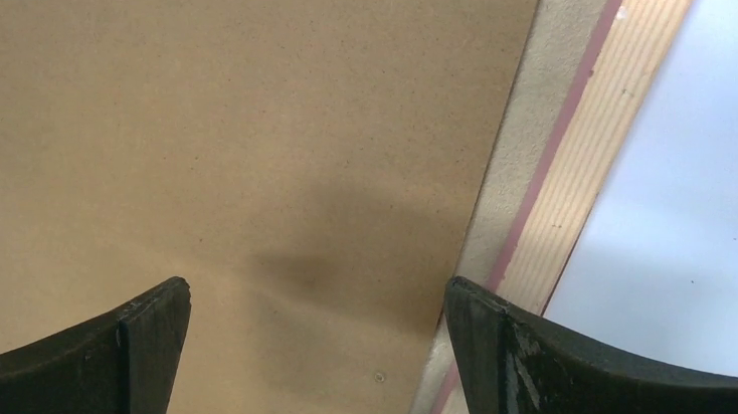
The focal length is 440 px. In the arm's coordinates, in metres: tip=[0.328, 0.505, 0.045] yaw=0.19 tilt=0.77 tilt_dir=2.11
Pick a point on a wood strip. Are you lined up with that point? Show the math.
Wood strip: pixel (637, 45)
Going straight down, the gripper lands at: (334, 271)
Error right in the image ≈ 0.092 m
Error up in the image ≈ 0.075 m
Image right, in the arm's axes = (cos(yaw), sin(yaw)) = (cos(0.19), sin(0.19)) = (0.982, 0.189)
Image up, in the arm's axes = (-sin(yaw), cos(yaw)) = (-0.189, 0.982)
Move = error right · image right + error up · image up = 0.092 · (0.982, 0.189) + 0.075 · (-0.189, 0.982) = (0.076, 0.091) m
Target = tip + move = (0.328, 0.505) + (0.076, 0.091) = (0.404, 0.596) m
Length of the move = √(0.076² + 0.091²) = 0.119 m
Lined up (within 0.02 m)? 0.119 ≥ 0.02, so no
